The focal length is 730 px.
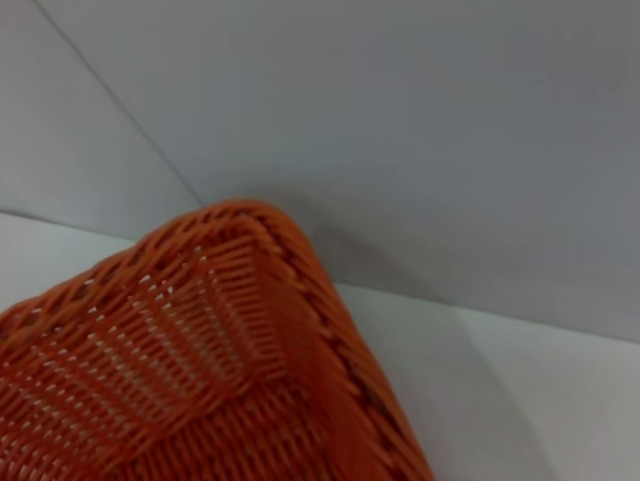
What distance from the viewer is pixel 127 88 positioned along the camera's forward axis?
11.62 inches

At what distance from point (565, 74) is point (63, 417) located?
0.860ft

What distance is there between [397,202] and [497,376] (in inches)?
3.77

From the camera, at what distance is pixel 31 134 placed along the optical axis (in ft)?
1.236

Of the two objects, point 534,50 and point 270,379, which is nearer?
point 534,50

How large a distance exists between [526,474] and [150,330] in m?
0.168

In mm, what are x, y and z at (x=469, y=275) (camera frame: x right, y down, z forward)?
(64, 15, 314)

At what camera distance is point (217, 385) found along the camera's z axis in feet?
1.177

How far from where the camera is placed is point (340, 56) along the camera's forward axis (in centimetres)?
22.6

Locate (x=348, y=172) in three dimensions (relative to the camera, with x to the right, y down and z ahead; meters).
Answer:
(0.011, -0.026, 0.281)

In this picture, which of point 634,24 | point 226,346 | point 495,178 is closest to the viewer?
point 634,24

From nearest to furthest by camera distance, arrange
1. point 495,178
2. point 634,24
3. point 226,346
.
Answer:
1. point 634,24
2. point 495,178
3. point 226,346

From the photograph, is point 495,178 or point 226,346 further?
point 226,346

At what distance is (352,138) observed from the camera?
26.0cm

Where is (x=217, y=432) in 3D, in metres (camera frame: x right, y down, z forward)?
(-0.050, 0.093, 0.355)

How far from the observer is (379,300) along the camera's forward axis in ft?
1.198

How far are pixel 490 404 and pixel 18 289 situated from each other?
308 mm

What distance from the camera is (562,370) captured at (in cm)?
31.3

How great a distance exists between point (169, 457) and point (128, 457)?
2.3cm

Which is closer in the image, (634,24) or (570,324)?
(634,24)

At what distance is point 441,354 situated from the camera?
0.338 m

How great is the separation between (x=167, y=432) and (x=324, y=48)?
22.0 cm

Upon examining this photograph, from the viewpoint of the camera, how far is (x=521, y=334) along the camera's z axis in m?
0.328
